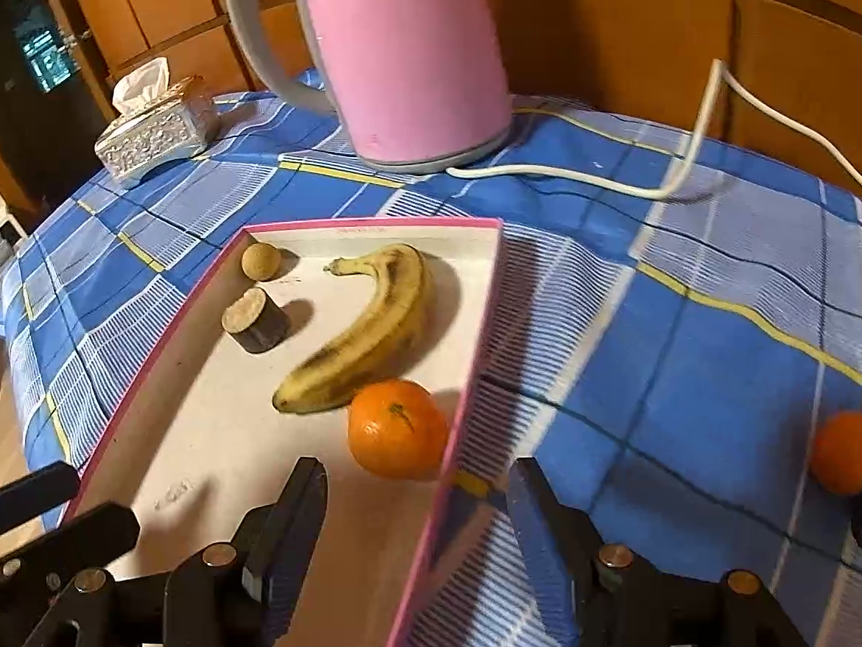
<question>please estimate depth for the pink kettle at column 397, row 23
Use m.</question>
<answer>approximately 0.249 m</answer>
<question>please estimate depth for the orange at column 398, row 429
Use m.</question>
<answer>approximately 0.169 m</answer>
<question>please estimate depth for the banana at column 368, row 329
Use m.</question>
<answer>approximately 0.211 m</answer>
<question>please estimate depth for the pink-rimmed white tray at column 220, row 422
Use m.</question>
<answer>approximately 0.229 m</answer>
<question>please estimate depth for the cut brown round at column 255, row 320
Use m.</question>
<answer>approximately 0.239 m</answer>
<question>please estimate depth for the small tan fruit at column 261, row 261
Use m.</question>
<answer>approximately 0.286 m</answer>
